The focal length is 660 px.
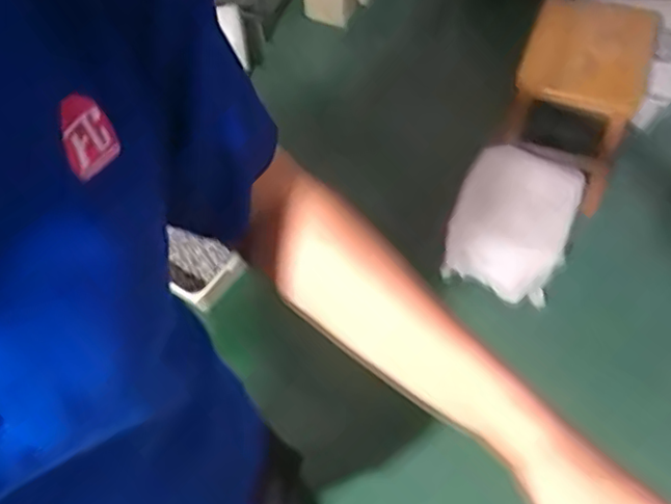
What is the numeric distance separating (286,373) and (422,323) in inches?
38.68

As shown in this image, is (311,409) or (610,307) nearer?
(311,409)

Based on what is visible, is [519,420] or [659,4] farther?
[659,4]

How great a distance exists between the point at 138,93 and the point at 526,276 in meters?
1.241

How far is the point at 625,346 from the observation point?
1.899 meters

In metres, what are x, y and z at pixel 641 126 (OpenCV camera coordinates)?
(0.814, -0.334, 1.748)

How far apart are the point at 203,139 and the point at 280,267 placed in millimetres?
110

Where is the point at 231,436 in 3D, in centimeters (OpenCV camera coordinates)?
(-8.2, 14.6, 51.6)

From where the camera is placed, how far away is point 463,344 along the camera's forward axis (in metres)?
0.362

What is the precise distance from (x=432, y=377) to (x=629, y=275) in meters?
1.739

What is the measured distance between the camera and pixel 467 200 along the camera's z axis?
1488 millimetres

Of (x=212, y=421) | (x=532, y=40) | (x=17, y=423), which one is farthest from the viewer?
(x=532, y=40)

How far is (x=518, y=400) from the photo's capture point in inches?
13.51

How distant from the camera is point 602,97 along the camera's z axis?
134.6 centimetres

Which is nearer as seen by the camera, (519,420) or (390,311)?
(519,420)

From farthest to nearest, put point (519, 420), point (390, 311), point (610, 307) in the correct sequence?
point (610, 307), point (390, 311), point (519, 420)

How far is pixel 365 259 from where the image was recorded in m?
0.384

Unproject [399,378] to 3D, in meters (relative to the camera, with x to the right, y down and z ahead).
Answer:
(0.038, 0.075, 0.388)

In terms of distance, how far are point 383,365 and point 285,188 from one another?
0.394ft

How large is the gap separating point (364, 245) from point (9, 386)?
0.217 meters

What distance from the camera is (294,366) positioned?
4.349 feet

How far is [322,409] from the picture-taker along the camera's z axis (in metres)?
1.296

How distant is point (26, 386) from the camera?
219 mm
